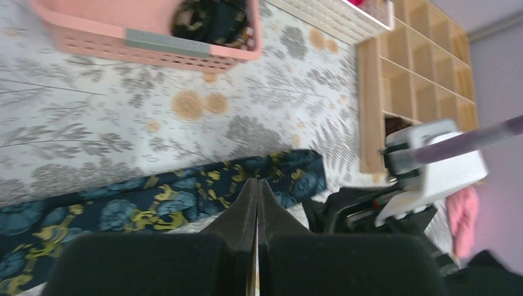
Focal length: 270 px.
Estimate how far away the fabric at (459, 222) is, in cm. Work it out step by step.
Actual size ≈ 5.9 cm
Edges: (450, 224), (475, 220)
Apparent size = √((475 - 450)² + (224 - 220)²) = 25 px
Distance from the camera = focal length × actual size / apparent size = 270 × 5.9 / 25 = 63.7 cm
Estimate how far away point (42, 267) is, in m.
0.238
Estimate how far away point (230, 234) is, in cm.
7.6
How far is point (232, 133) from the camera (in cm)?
36.8
